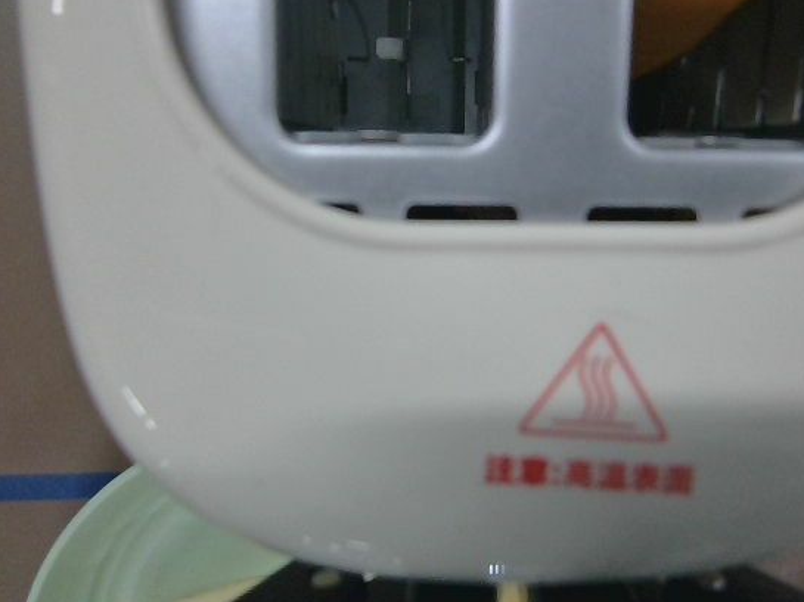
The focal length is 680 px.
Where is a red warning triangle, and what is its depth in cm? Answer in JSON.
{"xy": [596, 397], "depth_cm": 8.3}
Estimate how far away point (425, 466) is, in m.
0.083
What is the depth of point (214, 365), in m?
0.081
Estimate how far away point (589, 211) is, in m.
0.085
